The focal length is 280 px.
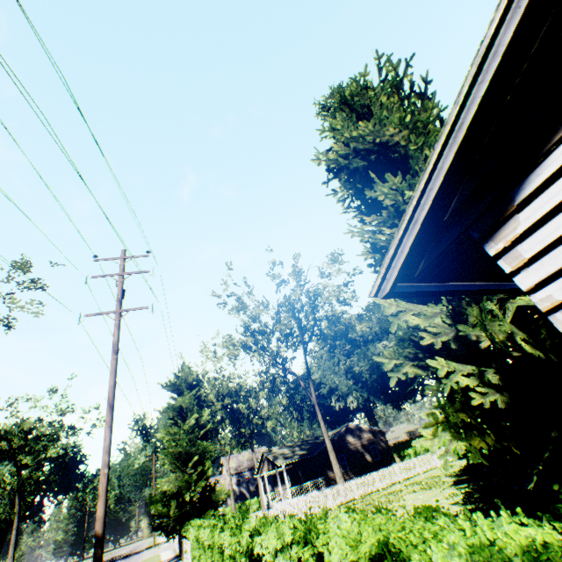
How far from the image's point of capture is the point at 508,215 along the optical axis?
2.95 metres

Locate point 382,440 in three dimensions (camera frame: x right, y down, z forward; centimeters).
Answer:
(1351, 2123, 3744)

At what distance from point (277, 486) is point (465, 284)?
53.3m

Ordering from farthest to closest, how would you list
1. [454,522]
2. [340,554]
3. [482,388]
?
[482,388] > [340,554] > [454,522]

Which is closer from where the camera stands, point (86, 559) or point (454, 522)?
point (454, 522)

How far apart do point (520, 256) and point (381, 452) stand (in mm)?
41714

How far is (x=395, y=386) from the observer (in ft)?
145

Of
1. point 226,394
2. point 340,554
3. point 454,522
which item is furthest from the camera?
point 226,394

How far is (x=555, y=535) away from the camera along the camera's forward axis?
6.86 feet

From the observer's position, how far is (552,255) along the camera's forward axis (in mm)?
2625

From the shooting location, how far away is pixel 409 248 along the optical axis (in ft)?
11.5

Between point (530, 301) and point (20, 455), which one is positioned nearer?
point (530, 301)

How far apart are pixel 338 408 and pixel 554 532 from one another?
4855 cm

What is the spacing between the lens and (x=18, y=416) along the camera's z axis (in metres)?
37.2

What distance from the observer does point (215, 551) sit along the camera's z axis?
1077 cm

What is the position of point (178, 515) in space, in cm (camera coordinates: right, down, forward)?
(-852, 1957, 2341)

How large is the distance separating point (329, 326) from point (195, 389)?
1664 centimetres

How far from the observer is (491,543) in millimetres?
2172

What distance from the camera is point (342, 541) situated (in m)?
3.53

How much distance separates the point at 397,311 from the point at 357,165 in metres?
48.2

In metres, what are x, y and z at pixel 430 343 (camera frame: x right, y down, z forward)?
(4.74, 1.99, 8.89)

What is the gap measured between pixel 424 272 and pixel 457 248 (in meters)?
0.51

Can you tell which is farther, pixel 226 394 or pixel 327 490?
pixel 226 394
